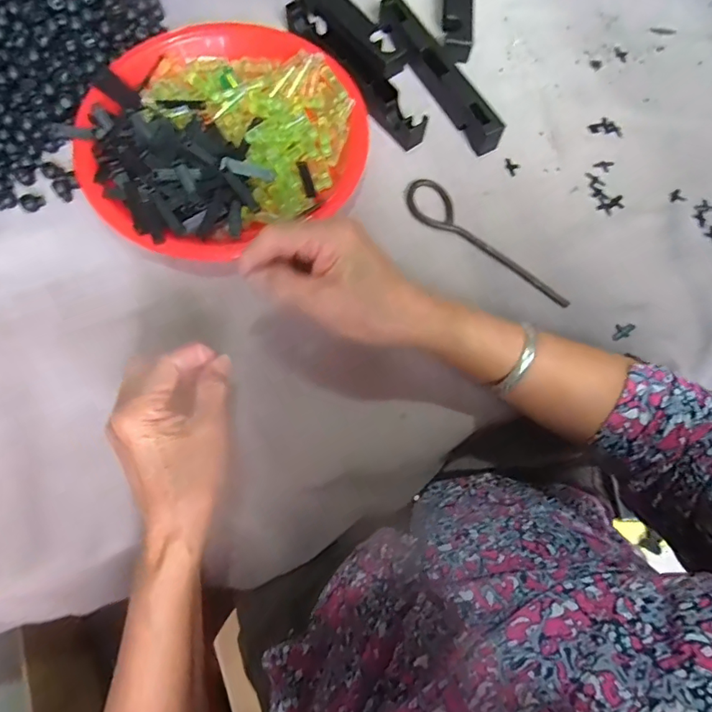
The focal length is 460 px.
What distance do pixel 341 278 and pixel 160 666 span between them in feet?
0.791

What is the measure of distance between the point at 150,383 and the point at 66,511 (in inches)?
5.57

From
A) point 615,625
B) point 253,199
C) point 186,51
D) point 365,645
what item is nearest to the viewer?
point 615,625

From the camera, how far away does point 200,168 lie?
1.285 ft

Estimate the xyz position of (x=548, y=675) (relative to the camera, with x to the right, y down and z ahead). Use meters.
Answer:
(0.093, 0.153, 0.226)

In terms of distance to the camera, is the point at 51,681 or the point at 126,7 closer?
the point at 126,7

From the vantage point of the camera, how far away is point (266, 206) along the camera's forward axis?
40.5cm

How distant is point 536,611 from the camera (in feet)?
0.863

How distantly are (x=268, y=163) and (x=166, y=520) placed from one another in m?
0.305

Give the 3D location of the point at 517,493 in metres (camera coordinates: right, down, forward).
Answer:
(0.152, 0.130, 0.440)

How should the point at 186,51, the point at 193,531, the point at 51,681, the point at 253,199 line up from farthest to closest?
the point at 51,681 > the point at 186,51 > the point at 253,199 > the point at 193,531

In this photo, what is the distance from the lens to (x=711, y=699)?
185mm

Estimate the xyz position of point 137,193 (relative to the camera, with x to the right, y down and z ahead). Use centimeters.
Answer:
(-18.6, -13.8, 38.9)

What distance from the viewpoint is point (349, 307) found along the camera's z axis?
286mm

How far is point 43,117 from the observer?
1.390 ft

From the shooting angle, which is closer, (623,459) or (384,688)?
(384,688)

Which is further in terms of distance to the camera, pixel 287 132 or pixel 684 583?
pixel 287 132

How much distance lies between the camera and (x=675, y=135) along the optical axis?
48.1 cm

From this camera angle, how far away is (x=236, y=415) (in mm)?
354

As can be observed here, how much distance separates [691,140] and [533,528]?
0.430 m

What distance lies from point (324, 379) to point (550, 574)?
0.208m

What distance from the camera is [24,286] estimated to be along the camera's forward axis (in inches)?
15.41

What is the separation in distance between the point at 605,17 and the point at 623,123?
0.168m
